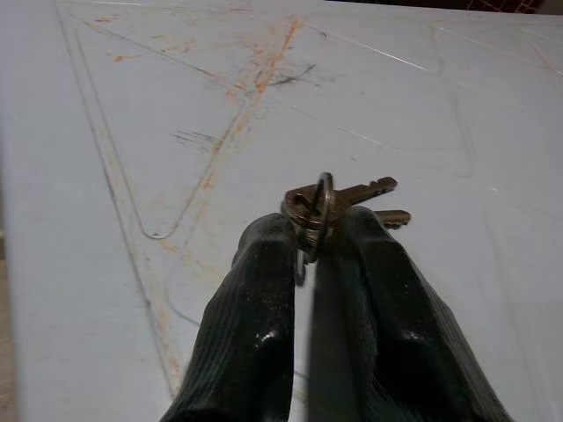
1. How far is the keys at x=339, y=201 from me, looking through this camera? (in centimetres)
I'd estimate 13.3 cm.
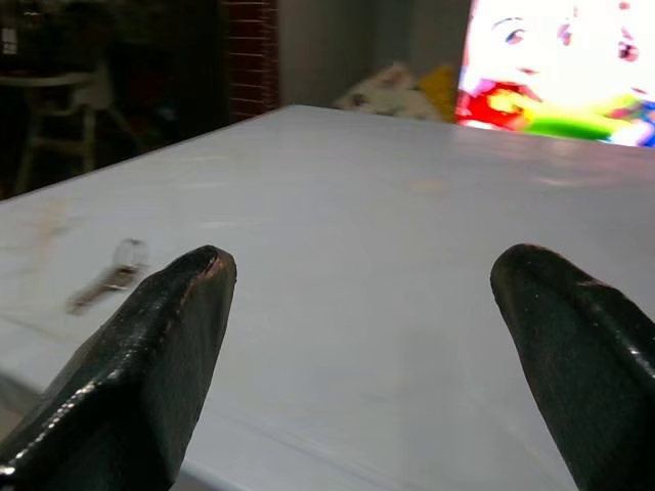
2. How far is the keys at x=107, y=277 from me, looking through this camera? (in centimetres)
I'd estimate 30.9 cm.
